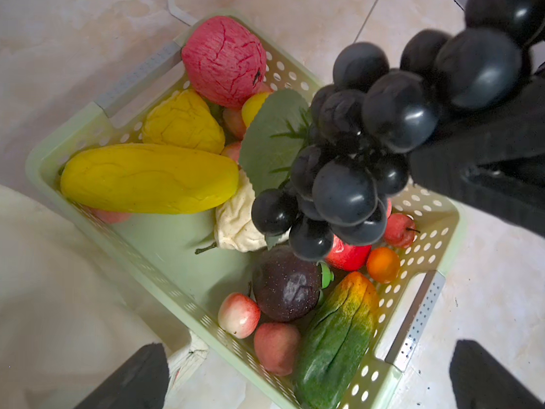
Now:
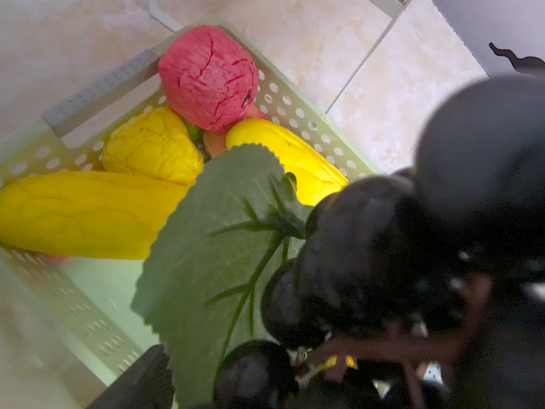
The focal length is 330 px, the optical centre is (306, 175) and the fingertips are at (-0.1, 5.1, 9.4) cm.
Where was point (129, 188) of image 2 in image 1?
[166, 153]
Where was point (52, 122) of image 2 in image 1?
[102, 105]
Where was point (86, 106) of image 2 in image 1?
[127, 91]
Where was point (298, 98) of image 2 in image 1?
[302, 74]
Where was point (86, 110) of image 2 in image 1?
[127, 95]
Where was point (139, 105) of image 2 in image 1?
[168, 90]
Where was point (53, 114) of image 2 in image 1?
[102, 99]
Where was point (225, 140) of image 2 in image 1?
[241, 113]
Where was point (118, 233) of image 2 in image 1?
[160, 189]
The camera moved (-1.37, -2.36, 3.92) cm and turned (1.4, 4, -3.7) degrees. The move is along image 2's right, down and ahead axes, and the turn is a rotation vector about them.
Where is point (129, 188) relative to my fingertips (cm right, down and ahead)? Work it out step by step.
Same point in image 1: (166, 153)
Lens distortion: small, but non-square pixels can throw off triangulation
Depth by eye ≈ 20.2 cm
Right of the camera = (x - centre x) × depth / focal length = (129 - 306) × 20.2 / 330 = -10.8 cm
Down from the camera = (y - centre y) × depth / focal length = (188 - 175) × 20.2 / 330 = 0.8 cm
Offset = (right, down, depth) - fingertips = (-10.8, 0.8, 20.2) - (-0.1, 5.1, 9.4) = (-10.7, -4.3, 10.8) cm
If I closed now, would that point be between the fingertips? no
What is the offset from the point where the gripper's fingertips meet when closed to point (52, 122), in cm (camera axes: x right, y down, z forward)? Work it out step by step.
Same point in image 1: (102, 105)
Lens distortion: small, but non-square pixels can throw off triangulation
Depth by eye ≈ 19.9 cm
Right of the camera ≈ -15.4 cm
Down from the camera ≈ -3.0 cm
Offset = (right, down, depth) - fingertips = (-15.4, -3.0, 19.9) - (-0.1, 5.1, 9.4) = (-15.3, -8.1, 10.5) cm
If I closed now, would that point be between the fingertips? no
